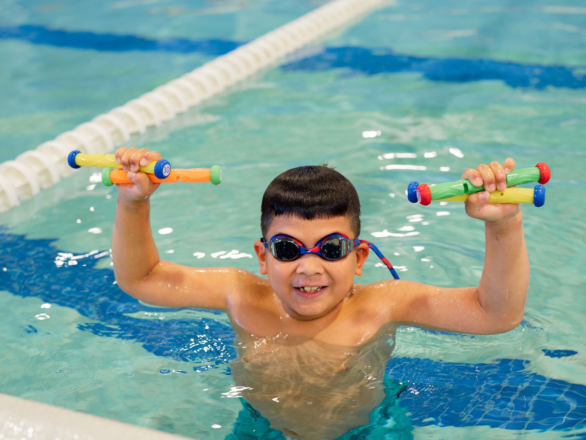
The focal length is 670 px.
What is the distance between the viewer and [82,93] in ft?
21.6

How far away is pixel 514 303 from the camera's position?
2074 millimetres

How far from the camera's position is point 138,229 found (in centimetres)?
232

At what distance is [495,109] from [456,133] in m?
0.64

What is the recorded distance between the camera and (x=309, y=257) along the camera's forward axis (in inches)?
85.1

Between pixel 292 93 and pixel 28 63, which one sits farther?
pixel 28 63

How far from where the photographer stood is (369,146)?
191 inches

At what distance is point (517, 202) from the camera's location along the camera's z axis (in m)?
1.84

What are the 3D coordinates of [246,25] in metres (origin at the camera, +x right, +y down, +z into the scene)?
(-0.63, -2.64, 9.15)

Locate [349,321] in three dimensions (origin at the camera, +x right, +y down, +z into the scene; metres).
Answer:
(0.20, 0.37, 2.44)

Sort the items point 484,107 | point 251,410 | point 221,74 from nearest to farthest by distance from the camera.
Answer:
point 251,410, point 484,107, point 221,74

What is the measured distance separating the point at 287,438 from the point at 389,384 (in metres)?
0.47

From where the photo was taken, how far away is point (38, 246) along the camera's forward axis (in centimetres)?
372

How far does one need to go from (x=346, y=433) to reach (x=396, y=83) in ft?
14.8

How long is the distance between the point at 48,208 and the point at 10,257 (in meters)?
0.69

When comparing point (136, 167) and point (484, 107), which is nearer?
point (136, 167)

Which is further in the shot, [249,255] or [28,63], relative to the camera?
[28,63]

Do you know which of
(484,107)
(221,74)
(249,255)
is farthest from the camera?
(221,74)

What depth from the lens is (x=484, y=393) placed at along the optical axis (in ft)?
8.27

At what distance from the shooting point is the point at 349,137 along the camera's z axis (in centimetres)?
502

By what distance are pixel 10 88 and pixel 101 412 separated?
5209 millimetres

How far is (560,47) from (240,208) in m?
4.78

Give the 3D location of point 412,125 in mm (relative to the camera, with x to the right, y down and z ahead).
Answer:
(915, -722, 5181)
